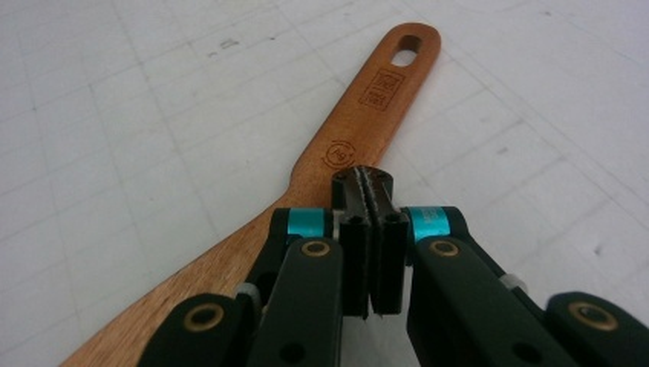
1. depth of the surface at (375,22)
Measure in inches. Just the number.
6.1
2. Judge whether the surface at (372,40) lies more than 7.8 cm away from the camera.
Yes.
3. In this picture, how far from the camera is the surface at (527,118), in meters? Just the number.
0.125
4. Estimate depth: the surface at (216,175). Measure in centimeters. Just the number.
12.2
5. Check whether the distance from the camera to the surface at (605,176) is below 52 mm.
No.
